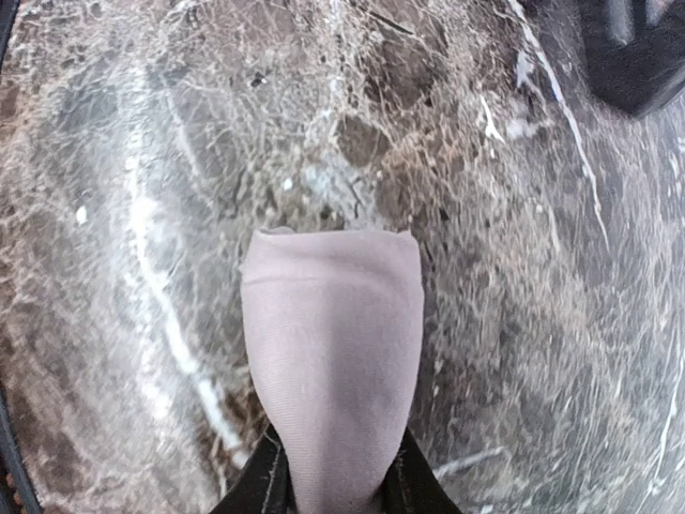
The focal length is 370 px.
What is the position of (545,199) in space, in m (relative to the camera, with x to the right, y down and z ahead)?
(0.081, -0.022, 0.123)

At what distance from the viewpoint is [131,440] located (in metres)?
0.094

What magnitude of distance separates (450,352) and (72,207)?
129 mm

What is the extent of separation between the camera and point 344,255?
8.2 cm

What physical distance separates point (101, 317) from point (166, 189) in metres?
0.043

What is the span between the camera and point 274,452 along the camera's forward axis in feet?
0.257

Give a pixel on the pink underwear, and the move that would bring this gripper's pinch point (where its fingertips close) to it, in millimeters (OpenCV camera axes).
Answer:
[332,352], offset (0, -32, -18)

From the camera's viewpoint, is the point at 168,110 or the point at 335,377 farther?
the point at 168,110

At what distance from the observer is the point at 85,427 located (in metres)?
0.090

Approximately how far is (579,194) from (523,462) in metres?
0.114

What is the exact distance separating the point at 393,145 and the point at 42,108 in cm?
11.8

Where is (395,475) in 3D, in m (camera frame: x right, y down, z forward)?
(0.014, 0.049, 0.072)

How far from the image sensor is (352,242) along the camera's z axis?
0.276 ft

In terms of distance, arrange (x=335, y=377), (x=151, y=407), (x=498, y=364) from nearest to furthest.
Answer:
1. (x=335, y=377)
2. (x=151, y=407)
3. (x=498, y=364)

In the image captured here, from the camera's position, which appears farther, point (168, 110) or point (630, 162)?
point (630, 162)

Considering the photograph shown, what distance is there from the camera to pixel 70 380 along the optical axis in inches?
3.54

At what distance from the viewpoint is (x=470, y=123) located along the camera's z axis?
0.117 m

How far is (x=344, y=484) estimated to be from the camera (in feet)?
0.232
